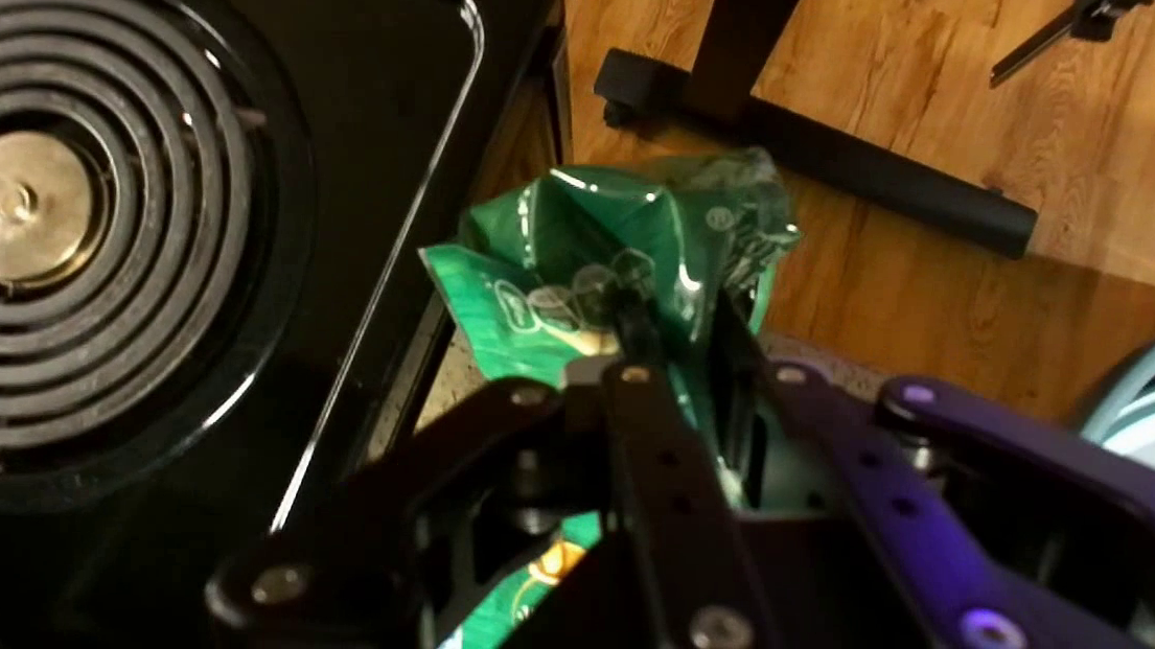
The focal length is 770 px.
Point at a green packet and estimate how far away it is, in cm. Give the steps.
Location: (669, 227)
Edge pixels: (463, 219), (766, 304)
Apparent span = √((766 - 463)² + (304 - 219)²) = 315 px
Physical span ≈ 7.2 cm
Depth = focal length × physical span / apparent span = 770 × 7.2 / 315 = 17.6 cm
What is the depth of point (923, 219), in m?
1.12
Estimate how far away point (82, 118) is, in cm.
30.9
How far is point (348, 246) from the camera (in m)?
0.30
